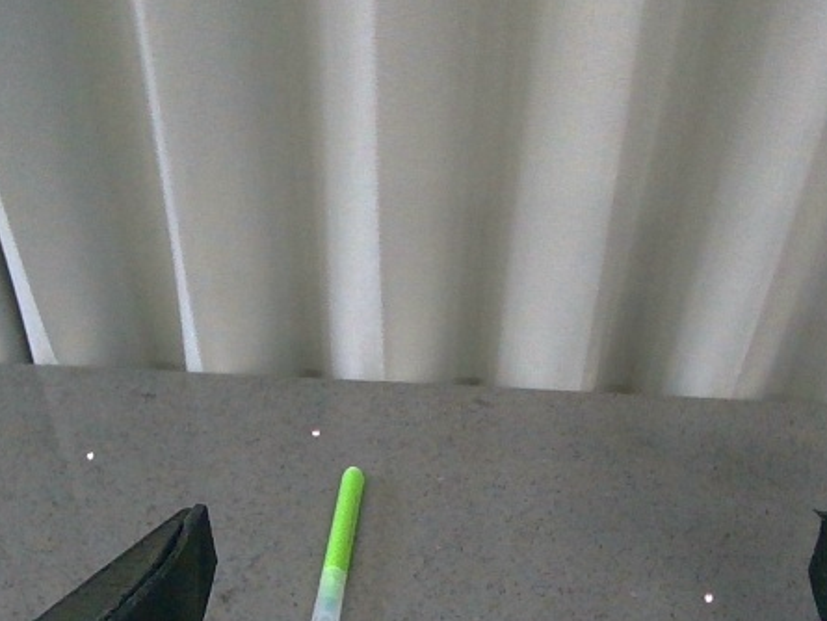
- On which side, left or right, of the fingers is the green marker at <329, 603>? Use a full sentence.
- The side of the gripper that the green marker at <329, 603> is on is the left.
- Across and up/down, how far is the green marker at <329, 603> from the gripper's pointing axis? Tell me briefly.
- Move 72 mm left and 262 mm down.
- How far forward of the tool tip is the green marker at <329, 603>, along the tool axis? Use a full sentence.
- Along the gripper's pointing direction, the green marker at <329, 603> lies ahead of the fingertips by 236 mm.
